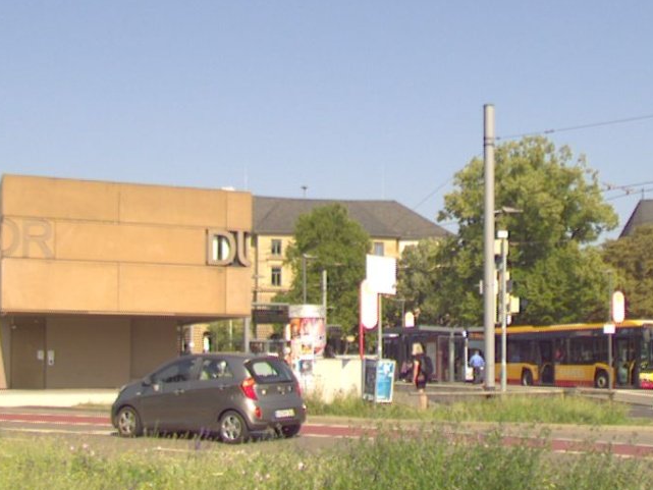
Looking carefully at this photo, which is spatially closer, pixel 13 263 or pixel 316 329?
pixel 316 329

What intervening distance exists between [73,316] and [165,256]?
3970 millimetres

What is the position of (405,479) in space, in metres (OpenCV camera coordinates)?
(0.60, 1.73, 7.59)

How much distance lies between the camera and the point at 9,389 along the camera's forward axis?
129ft

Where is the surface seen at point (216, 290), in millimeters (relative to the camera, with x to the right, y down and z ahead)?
(-4180, 1741, 38710)

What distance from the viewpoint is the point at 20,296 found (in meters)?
36.2

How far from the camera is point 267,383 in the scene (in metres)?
16.2

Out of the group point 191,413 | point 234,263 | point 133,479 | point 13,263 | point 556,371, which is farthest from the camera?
point 556,371

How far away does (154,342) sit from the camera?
4168cm

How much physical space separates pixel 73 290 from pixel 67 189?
354 cm

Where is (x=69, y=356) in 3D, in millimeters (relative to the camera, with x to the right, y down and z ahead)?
(-10065, 4278, 40038)

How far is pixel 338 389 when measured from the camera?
23141mm

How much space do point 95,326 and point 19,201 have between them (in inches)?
248

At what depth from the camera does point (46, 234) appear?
36803 millimetres

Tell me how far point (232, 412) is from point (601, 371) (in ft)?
94.9

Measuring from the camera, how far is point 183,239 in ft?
126

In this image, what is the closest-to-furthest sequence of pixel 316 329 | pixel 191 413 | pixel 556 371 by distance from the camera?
pixel 191 413
pixel 316 329
pixel 556 371

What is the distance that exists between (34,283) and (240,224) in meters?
7.90

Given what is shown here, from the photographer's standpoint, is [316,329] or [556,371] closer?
[316,329]

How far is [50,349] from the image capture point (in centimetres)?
3977

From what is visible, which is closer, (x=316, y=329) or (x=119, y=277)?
(x=316, y=329)

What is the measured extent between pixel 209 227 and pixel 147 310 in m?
3.87

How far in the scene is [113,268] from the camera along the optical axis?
3748 centimetres
